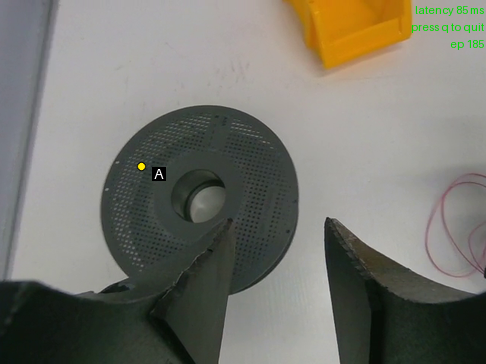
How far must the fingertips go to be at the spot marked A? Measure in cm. Looks like 24.8 cm.
